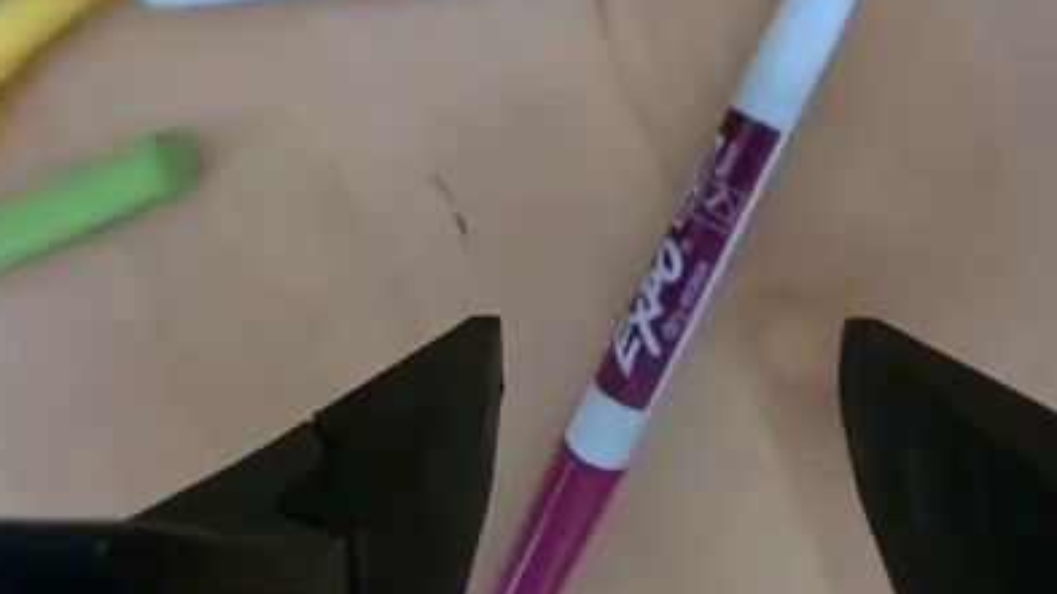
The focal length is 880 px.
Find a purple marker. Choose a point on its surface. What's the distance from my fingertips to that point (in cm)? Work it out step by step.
Where the fingertips would meet: at (674, 362), depth ~ 11.0 cm
Purple marker: at (673, 302), depth ~ 13.2 cm
Ahead = object depth - fingertip depth = 13.2 - 11.0 = 2.2 cm
Right of the fingertips ~ 0.2 cm
Down from the fingertips ~ -0.5 cm
Total distance = sqrt(ahead**2 + right**2 + down**2) = sqrt(2.2**2 + 0.2**2 + (-0.5)**2) = 2.3 cm
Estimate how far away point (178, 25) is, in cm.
14.7
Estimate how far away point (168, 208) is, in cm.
15.3
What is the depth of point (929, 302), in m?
0.135
